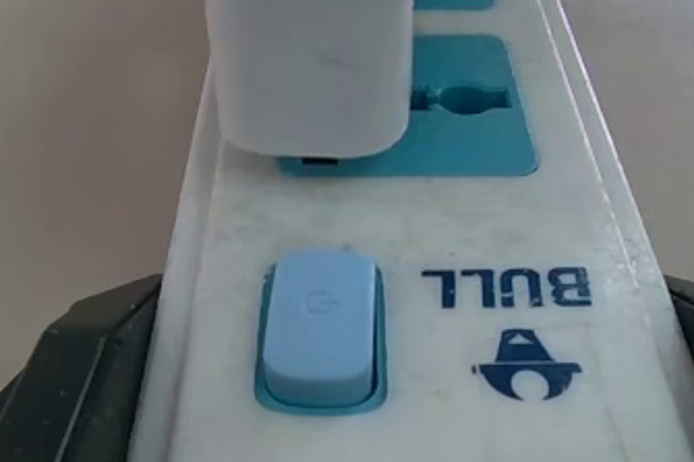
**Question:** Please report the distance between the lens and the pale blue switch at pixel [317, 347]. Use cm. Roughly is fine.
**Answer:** 8 cm, roughly.

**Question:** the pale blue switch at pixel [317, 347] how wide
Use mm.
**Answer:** Maybe 11 mm.

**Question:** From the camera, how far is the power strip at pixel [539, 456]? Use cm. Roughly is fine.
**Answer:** 8 cm from the camera.

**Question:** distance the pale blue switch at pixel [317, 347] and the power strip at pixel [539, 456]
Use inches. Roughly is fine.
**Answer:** Somewhere around 1 in.

